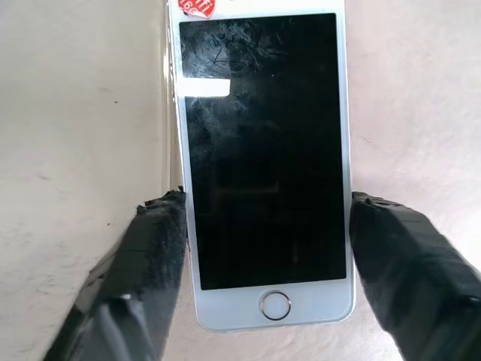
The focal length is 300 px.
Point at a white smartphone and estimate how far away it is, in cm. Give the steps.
Location: (262, 150)
Edge pixels: (181, 166), (349, 159)
Apparent size = √((349 − 181)² + (166 − 159)²) = 168 px
Real size ≈ 5.2 cm
Distance = focal length × real size / apparent size = 300 × 5.2 / 168 = 9.3 cm
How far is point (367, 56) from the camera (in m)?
0.108
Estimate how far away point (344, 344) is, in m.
0.118
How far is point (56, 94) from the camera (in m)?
0.100
